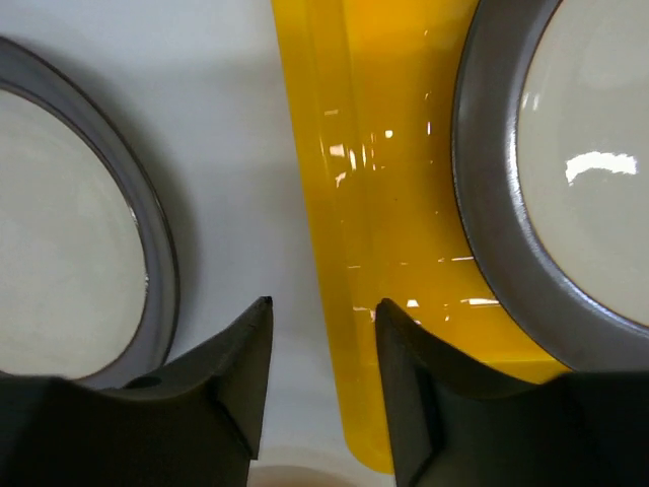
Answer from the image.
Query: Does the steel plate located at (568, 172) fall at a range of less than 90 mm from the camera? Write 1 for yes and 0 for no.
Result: 0
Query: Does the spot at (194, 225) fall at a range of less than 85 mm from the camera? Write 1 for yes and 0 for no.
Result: 0
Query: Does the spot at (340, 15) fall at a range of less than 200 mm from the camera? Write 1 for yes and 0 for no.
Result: 1
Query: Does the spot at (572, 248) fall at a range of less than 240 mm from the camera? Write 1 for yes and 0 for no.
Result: 1
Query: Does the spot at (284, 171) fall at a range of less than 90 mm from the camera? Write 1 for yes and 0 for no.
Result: 0
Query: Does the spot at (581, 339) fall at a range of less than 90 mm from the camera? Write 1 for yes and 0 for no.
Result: 0
